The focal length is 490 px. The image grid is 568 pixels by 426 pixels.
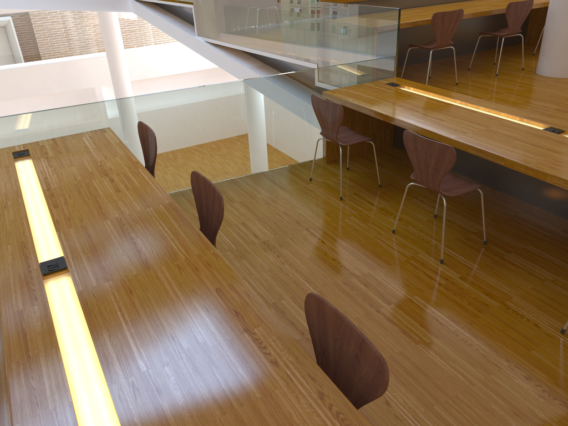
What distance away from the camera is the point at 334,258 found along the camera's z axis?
9.50ft

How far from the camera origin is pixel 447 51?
5.85m

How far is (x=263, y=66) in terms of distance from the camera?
6.25 metres

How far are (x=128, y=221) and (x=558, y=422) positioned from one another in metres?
1.90

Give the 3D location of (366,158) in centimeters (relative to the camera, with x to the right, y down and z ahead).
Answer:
(71, -46, 421)

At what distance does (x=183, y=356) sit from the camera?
142cm

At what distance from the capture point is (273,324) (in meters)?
1.52

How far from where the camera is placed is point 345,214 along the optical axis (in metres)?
3.36

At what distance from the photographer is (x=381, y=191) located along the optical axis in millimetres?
3654

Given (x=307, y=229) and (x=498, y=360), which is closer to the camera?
(x=498, y=360)

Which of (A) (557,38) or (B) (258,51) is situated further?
(B) (258,51)

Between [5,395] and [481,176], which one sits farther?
[481,176]

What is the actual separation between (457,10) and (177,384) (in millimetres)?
4233

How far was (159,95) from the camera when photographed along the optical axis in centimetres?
344

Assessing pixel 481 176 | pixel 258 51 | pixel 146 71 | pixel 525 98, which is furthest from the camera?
pixel 146 71

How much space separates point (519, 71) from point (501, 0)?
1.04 metres

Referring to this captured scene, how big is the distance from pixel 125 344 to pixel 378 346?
1.21 m

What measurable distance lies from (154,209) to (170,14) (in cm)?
695

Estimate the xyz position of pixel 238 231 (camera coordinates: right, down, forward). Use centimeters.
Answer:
(-30, 12, 323)

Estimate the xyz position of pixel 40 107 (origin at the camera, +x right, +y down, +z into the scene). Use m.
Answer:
(-6.56, -2.83, 13.24)

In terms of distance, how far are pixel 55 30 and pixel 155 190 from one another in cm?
1226

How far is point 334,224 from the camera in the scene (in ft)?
10.7

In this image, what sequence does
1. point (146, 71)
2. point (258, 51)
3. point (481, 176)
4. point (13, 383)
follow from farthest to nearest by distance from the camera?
point (146, 71) → point (258, 51) → point (481, 176) → point (13, 383)
